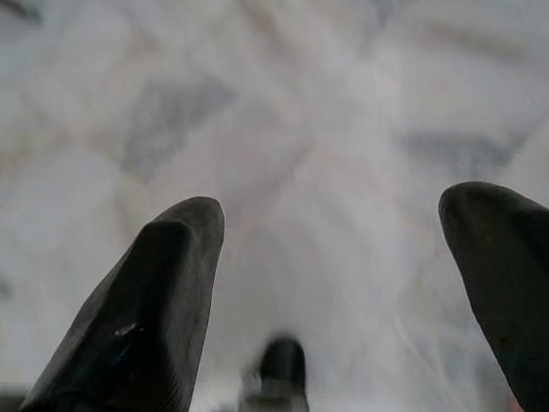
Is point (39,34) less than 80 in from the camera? Yes.
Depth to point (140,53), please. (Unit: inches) About 31.5 in.
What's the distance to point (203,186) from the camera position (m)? About 0.718 m.
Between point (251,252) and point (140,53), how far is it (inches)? About 19.0 in.
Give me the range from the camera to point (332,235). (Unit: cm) About 66.5 cm.
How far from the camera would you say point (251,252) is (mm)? About 672 mm.
